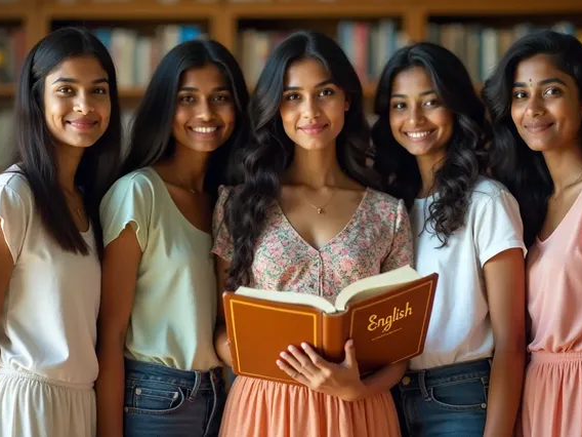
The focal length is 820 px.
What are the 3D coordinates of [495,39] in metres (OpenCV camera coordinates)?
(0.97, -0.85, 3.87)

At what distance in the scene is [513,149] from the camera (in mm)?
2242

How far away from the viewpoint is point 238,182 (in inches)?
90.2

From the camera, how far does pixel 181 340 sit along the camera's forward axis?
2070 mm

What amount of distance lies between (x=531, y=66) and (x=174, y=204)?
0.99m

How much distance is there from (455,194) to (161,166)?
2.63 feet

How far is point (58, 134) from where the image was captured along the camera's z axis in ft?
6.63

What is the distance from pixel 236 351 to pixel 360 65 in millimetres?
2327

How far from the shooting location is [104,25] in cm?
417

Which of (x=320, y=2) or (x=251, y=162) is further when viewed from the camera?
(x=320, y=2)

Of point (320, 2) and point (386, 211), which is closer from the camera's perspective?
point (386, 211)

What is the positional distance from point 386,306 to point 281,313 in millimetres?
226

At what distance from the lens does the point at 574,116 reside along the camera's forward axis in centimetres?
207

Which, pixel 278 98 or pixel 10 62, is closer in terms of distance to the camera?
pixel 278 98

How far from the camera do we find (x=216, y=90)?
7.28 ft

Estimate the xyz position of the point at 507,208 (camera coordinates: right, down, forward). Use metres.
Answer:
(0.55, -0.02, 2.07)

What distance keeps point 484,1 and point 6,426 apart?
2.90 meters

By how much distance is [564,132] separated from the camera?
207 centimetres

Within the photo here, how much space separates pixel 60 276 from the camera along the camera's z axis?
1904 mm

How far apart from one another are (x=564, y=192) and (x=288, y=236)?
0.72m

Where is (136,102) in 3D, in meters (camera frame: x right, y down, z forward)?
(-0.77, -0.58, 4.11)
